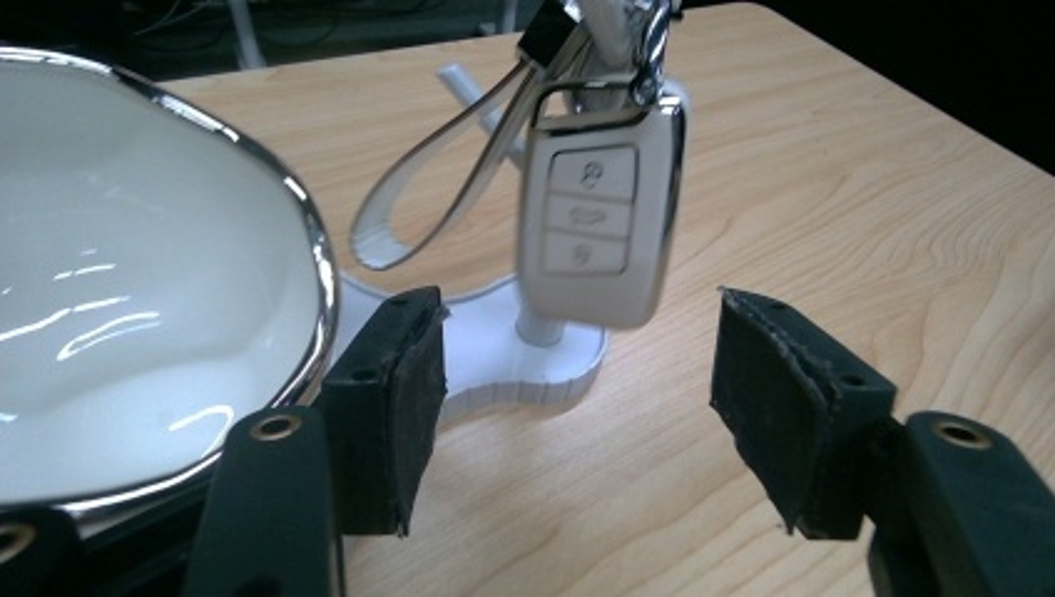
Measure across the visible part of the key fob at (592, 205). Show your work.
True size ≈ 3.8 cm
Edge pixels: (524, 199), (672, 214)
Apparent size = √((672 − 524)² + (214 − 199)²) = 149 px
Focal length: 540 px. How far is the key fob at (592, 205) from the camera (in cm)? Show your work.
Depth = focal length × true size ÷ apparent size = 540 × 3.8 ÷ 149 = 13.8 cm
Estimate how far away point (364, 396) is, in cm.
7.1
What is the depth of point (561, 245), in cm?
14.2
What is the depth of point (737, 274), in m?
0.28
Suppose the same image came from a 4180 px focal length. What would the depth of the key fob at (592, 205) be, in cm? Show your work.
Depth = focal length × true size ÷ apparent size = 4180 × 3.8 ÷ 149 = 106.6 cm
